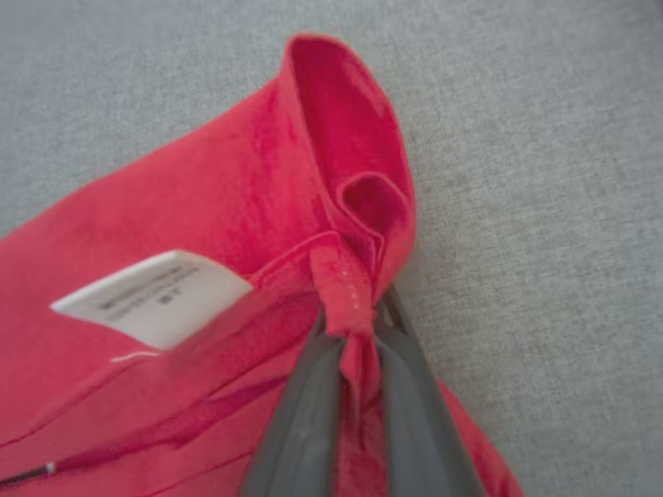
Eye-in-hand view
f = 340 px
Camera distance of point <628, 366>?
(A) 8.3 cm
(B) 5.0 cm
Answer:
A
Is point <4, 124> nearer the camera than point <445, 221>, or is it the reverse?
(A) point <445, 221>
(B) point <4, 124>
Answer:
A
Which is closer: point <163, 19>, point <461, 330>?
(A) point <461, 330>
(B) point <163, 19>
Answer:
A
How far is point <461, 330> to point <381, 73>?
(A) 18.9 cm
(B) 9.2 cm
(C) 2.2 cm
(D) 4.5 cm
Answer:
B
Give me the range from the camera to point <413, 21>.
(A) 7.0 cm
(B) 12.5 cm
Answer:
B
